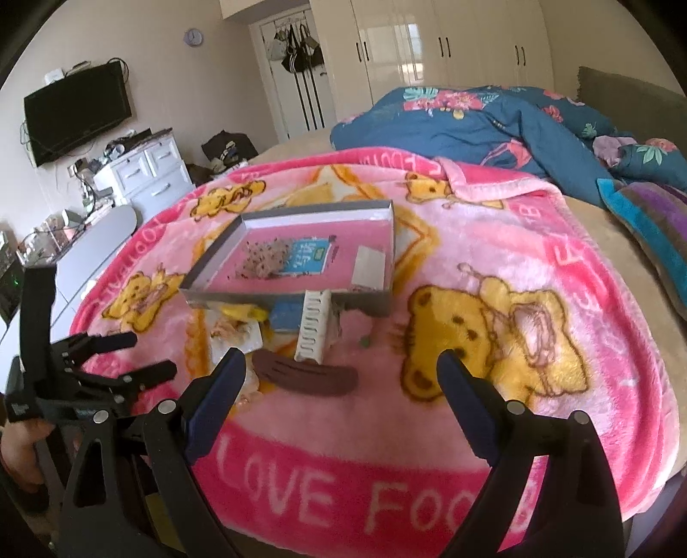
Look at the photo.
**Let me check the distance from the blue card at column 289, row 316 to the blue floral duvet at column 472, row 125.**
593 millimeters

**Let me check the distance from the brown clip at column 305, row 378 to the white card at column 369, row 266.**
164 millimeters

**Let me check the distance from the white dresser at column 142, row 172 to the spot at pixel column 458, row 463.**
1742 millimeters

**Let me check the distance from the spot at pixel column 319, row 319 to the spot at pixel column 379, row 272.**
115 millimeters

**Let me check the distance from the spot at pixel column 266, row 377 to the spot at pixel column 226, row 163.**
2077 millimeters

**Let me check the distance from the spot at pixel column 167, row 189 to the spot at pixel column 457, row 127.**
1580 millimeters

